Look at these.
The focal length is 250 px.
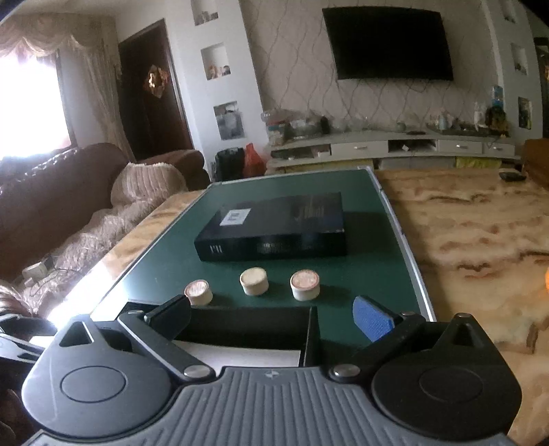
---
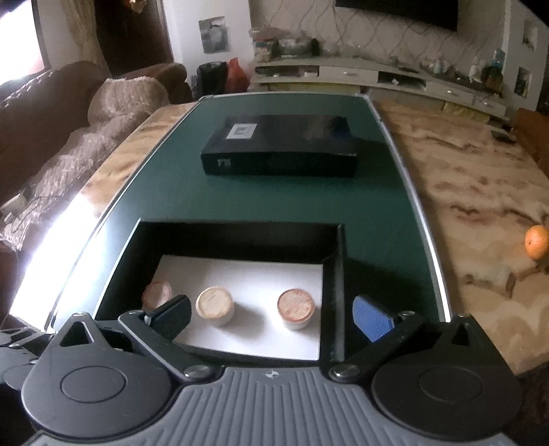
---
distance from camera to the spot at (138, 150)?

Approximately 2.0 ft.

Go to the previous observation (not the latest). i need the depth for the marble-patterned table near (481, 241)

Close to 1.2 ft.

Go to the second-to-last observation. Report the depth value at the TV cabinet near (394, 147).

The camera is 5.8 ft from the TV cabinet near (394, 147).

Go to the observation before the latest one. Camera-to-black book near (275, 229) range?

Estimated at 1.4 ft.

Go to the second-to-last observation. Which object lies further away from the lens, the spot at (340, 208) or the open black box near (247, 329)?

The spot at (340, 208), I'd say.

